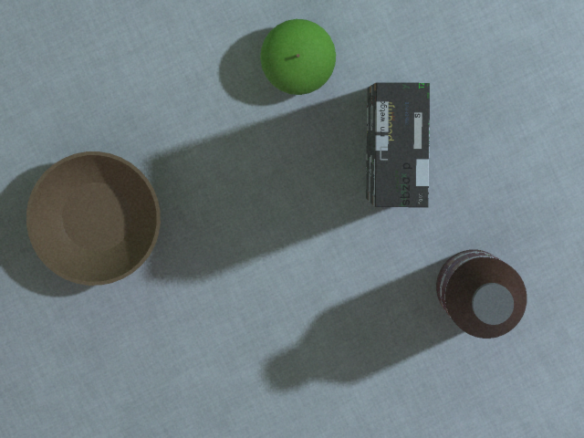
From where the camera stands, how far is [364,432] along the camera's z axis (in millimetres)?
1810

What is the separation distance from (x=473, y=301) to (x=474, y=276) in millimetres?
38

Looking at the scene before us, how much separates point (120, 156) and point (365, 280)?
22.3 cm

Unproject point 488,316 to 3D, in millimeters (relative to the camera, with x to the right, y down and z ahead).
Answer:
(144, 71, 1622)

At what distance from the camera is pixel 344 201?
1.802 meters

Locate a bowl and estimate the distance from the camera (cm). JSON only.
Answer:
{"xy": [93, 218], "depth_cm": 179.9}

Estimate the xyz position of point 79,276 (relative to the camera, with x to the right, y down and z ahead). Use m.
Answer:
(-0.170, 0.047, 1.777)

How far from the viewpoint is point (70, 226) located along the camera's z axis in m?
1.799

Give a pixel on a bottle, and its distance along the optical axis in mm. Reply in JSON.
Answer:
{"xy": [481, 294], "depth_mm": 1622}

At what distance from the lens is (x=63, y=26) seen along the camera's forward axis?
5.894ft

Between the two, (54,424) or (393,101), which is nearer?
(393,101)

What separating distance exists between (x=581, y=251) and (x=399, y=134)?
0.271 meters

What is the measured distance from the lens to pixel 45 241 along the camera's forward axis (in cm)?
178.4

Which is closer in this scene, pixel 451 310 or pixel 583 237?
pixel 451 310

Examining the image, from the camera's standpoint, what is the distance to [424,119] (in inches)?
63.04

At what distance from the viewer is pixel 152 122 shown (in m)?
1.800

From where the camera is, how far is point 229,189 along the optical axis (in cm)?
180.2

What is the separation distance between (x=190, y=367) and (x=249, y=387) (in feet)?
0.168
